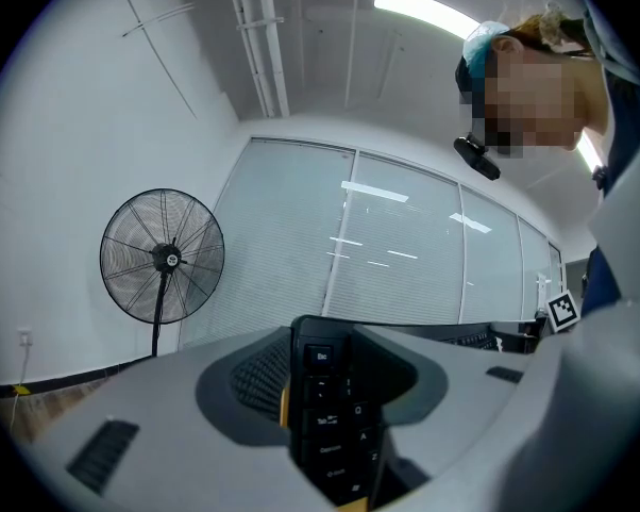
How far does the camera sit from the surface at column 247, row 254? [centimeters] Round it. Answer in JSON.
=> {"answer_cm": 107}
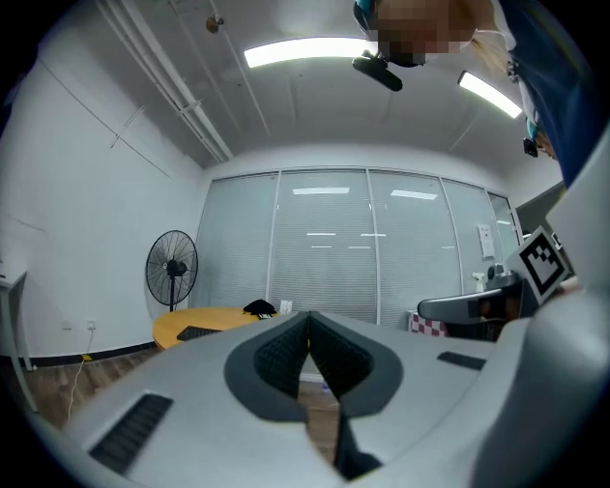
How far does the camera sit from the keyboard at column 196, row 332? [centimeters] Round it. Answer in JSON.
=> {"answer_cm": 53}
